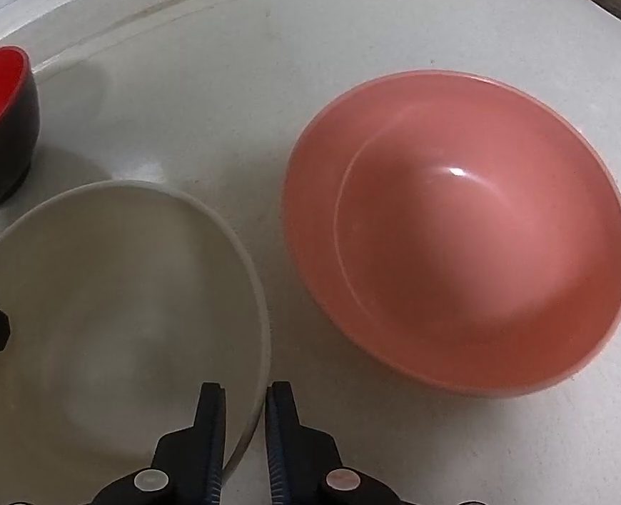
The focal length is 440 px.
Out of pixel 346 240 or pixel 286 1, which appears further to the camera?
pixel 286 1

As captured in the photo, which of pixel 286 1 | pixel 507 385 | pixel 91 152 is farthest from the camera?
pixel 286 1

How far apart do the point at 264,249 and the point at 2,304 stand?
0.381 feet

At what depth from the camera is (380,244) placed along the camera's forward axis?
176 millimetres

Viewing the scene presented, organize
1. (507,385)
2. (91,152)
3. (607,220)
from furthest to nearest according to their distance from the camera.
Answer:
(91,152) → (607,220) → (507,385)

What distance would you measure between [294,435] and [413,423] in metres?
0.082

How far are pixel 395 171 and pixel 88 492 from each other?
0.573ft

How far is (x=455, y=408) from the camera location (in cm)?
15.9

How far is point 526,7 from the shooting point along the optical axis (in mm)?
287

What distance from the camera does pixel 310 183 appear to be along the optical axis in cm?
15.5

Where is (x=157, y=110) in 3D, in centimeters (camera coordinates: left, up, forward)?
(9.1, 8.8, 24.7)

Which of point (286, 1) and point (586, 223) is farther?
point (286, 1)

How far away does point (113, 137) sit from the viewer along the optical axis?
0.240 metres

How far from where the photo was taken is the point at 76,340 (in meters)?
0.160

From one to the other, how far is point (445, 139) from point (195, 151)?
129 mm

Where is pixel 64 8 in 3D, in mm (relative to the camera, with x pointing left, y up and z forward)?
(183, 196, 267)

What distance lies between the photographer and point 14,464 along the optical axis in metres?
0.118

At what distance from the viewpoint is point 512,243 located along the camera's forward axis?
17.5 cm

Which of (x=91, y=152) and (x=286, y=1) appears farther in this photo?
(x=286, y=1)

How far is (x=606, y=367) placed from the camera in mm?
160

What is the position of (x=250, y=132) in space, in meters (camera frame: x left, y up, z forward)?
(0.031, 0.065, 0.232)

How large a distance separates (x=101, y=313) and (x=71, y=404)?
4.0 centimetres

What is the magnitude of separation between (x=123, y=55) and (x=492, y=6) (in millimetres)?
286
